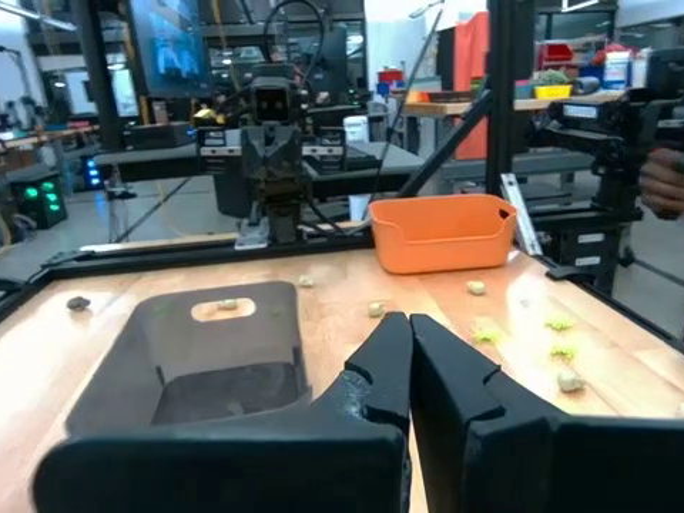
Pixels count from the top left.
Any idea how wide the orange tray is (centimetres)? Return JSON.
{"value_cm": 19}

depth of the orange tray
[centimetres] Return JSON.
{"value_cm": 63}

